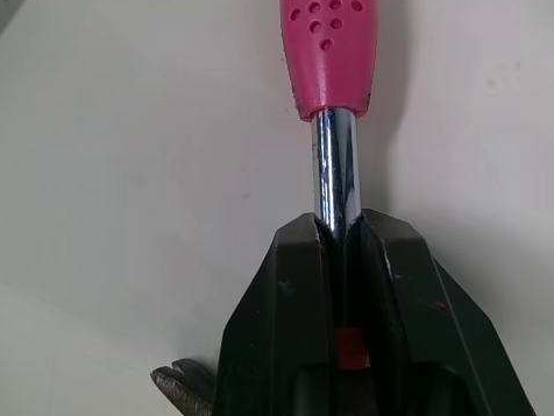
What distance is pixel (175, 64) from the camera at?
11.1 centimetres

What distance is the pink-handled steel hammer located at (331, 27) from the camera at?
9.6 centimetres

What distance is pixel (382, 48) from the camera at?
10.3 centimetres

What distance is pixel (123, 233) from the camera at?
10.6 centimetres

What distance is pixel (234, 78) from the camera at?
10.7 centimetres

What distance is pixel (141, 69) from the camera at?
11.2 centimetres

